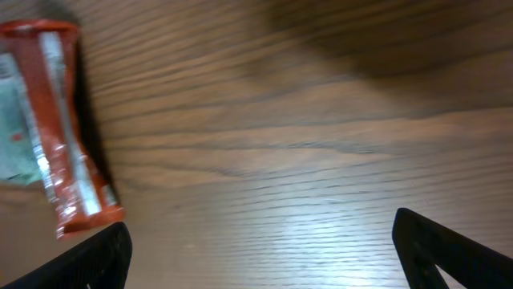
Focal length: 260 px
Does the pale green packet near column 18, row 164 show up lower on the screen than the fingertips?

No.

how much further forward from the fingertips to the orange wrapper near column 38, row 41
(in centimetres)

12.9 centimetres ahead.

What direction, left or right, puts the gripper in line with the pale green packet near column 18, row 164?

My answer: left.

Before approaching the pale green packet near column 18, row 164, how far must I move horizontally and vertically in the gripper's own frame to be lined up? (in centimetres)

Move the gripper 18.8 centimetres left and 2.9 centimetres down.

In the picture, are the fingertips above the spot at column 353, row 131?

No.

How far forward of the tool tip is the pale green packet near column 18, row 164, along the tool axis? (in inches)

Approx. 4.2 inches.

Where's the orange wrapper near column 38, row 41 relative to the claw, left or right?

Looks like left.

